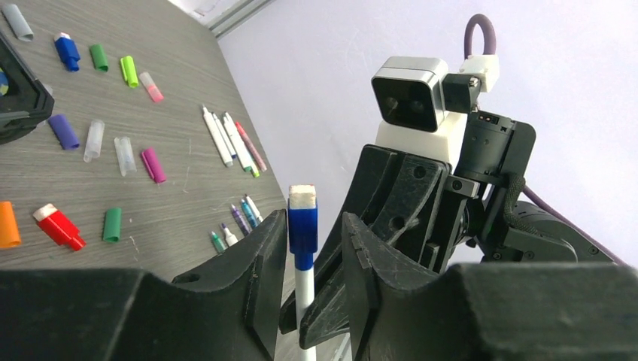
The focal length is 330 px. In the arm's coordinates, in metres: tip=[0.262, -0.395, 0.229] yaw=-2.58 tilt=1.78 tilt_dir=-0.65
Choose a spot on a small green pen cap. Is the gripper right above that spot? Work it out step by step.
Small green pen cap: pixel (113, 213)
Going straight down, the gripper lands: below the picture
Gap right in the picture ≈ -0.035 m
Gap up in the picture ≈ 0.123 m
Picture right, in the arm's axes = (cos(yaw), sin(yaw)) = (cos(-2.58), sin(-2.58)) = (-0.846, -0.533)
Picture up, in the arm's axes = (-sin(yaw), cos(yaw)) = (0.533, -0.846)
Move = gap right × picture right + gap up × picture up = -0.035 × (-0.846, -0.533) + 0.123 × (0.533, -0.846) = (0.095, -0.085) m
Goal = tip + move = (0.262, -0.395) + (0.095, -0.085) = (0.357, -0.480) m
Length of the move = √(0.095² + (-0.085)²) = 0.127 m
Lined up (within 0.02 m)? 0.127 ≥ 0.02, so no
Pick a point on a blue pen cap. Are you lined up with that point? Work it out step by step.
Blue pen cap: pixel (62, 129)
Going straight down, the gripper lands: below the picture
Gap right in the picture ≈ -0.116 m
Gap up in the picture ≈ 0.148 m
Picture right, in the arm's axes = (cos(yaw), sin(yaw)) = (cos(-2.58), sin(-2.58)) = (-0.846, -0.533)
Picture up, in the arm's axes = (-sin(yaw), cos(yaw)) = (0.533, -0.846)
Move = gap right × picture right + gap up × picture up = -0.116 × (-0.846, -0.533) + 0.148 × (0.533, -0.846) = (0.177, -0.063) m
Goal = tip + move = (0.262, -0.395) + (0.177, -0.063) = (0.439, -0.458) m
Length of the move = √(0.177² + (-0.063)²) = 0.188 m
Lined up (within 0.02 m)? 0.188 ≥ 0.02, so no
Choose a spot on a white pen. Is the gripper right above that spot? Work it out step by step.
White pen: pixel (211, 125)
Going straight down, the gripper lands: below the picture
Gap right in the picture ≈ -0.032 m
Gap up in the picture ≈ 0.383 m
Picture right, in the arm's axes = (cos(yaw), sin(yaw)) = (cos(-2.58), sin(-2.58)) = (-0.846, -0.533)
Picture up, in the arm's axes = (-sin(yaw), cos(yaw)) = (0.533, -0.846)
Move = gap right × picture right + gap up × picture up = -0.032 × (-0.846, -0.533) + 0.383 × (0.533, -0.846) = (0.231, -0.307) m
Goal = tip + move = (0.262, -0.395) + (0.231, -0.307) = (0.493, -0.702) m
Length of the move = √(0.231² + (-0.307)²) = 0.384 m
Lined up (within 0.02 m)? 0.384 ≥ 0.02, so no
